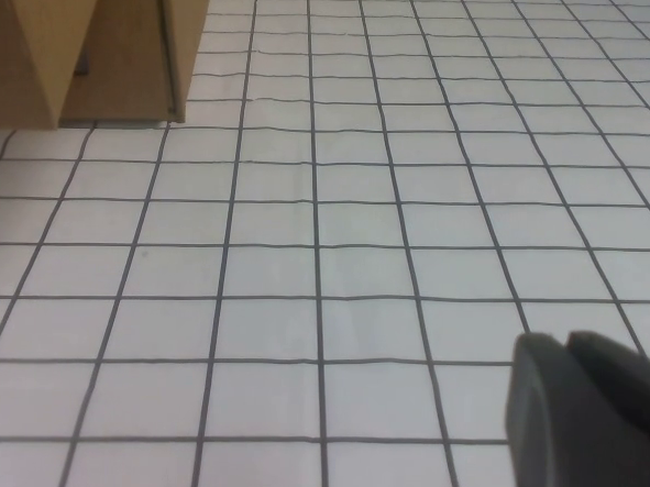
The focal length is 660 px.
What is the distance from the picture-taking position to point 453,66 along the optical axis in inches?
20.34

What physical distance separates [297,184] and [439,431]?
0.584ft

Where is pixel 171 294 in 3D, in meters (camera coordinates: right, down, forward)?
(-0.073, 0.024, 0.315)

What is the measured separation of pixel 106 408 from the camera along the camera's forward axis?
10.41 inches

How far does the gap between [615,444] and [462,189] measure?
0.320 m

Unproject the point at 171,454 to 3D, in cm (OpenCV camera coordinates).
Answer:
(-5.8, 8.0, 24.9)

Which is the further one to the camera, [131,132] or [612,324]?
[131,132]

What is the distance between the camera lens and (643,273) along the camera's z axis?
0.337 meters

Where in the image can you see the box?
(85, 47)

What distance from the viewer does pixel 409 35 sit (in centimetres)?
56.0

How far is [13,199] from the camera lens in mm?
369

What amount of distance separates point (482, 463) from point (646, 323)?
0.115m

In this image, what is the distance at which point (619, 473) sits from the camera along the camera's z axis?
0.232 feet

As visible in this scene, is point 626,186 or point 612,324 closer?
point 612,324

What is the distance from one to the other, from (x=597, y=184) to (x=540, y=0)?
302 millimetres

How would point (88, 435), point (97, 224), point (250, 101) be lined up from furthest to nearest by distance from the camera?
point (250, 101)
point (97, 224)
point (88, 435)

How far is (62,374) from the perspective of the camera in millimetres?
276

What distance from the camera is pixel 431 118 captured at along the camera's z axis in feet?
1.489
